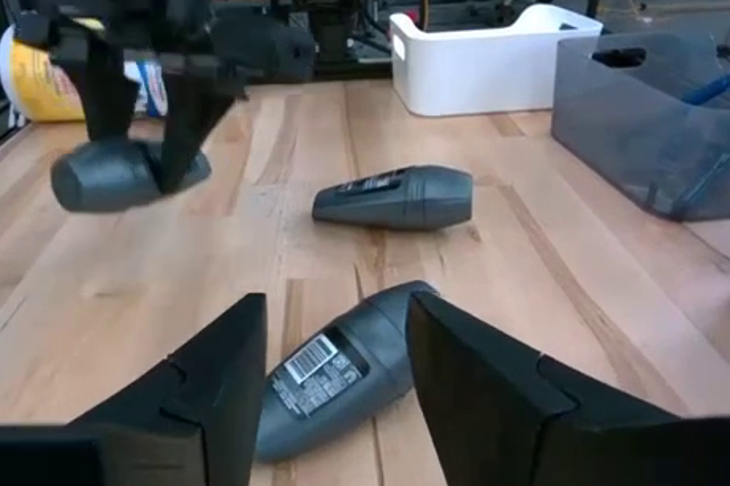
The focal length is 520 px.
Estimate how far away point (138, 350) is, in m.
0.28
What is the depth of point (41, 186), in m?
0.46
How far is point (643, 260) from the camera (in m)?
0.32
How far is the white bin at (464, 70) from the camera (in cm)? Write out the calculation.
True size ≈ 8.4 cm
Opposite edges: (495, 28), (501, 112)
Size in the image = √((501 - 495)² + (112 - 28)²) = 84 px
Depth = focal length · true size / size in the image = 520 · 8.4 / 84 = 52.0 cm
